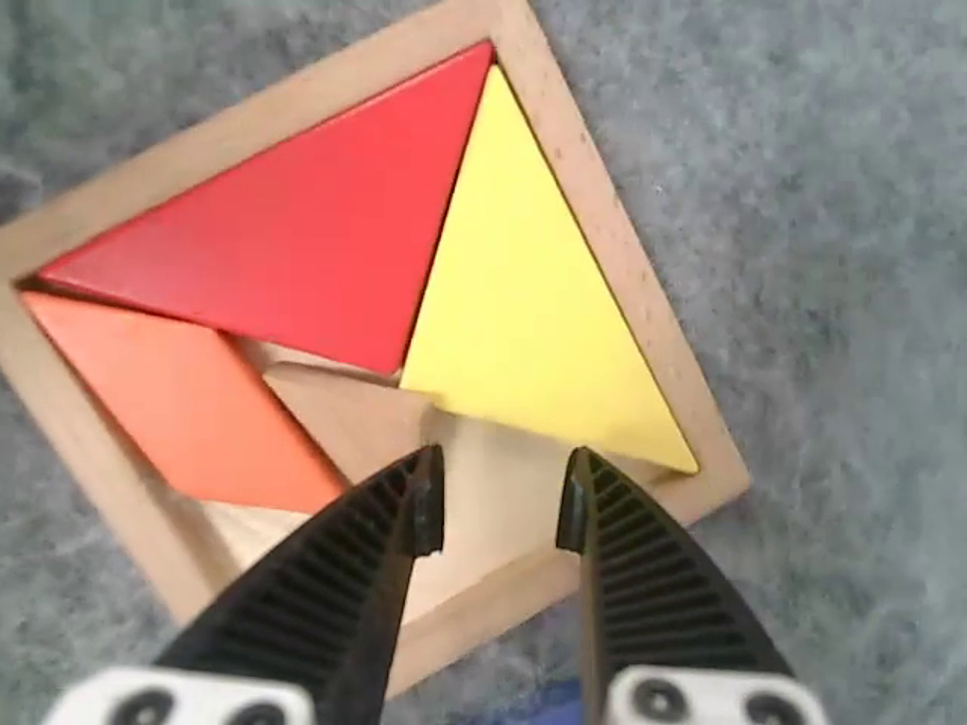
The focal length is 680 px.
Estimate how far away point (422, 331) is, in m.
0.14
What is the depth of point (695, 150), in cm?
15.4
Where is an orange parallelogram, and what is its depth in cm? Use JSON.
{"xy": [189, 399], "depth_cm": 13.7}
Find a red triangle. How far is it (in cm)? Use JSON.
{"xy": [289, 249], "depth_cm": 13.5}
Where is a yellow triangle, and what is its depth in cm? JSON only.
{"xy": [522, 302], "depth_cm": 14.3}
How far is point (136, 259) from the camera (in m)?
0.13
